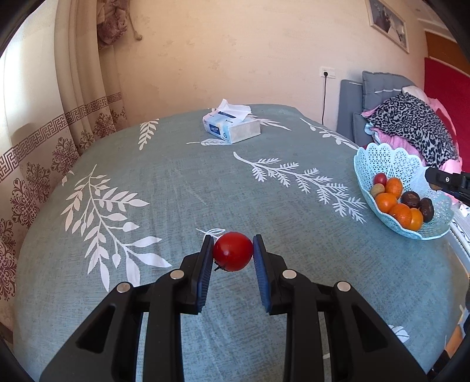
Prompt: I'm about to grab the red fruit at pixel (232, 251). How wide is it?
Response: Approximately 2.5 cm.

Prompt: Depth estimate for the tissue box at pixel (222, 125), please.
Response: Approximately 38.8 cm.

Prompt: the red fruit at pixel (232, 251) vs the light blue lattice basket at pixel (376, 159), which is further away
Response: The light blue lattice basket.

